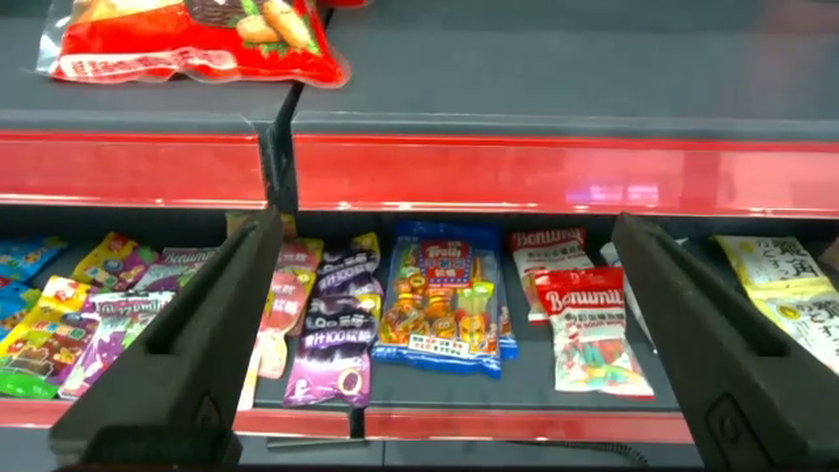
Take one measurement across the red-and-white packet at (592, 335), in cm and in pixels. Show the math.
True span ≈ 14.4 cm
Opposite edges: (580, 268), (604, 392)
Span in pixels = sqrt((604 - 580)^2 + (392 - 268)^2) = 126 px
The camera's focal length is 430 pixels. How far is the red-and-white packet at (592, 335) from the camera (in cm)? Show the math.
Depth = focal length * true span / span in pixels = 430 * 14.4 / 126 = 49.1 cm
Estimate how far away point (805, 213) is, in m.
0.20
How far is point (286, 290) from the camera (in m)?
0.52
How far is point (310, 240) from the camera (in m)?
0.58
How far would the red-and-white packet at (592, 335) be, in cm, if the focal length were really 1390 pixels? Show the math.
Depth = focal length * true span / span in pixels = 1390 * 14.4 / 126 = 158.9 cm
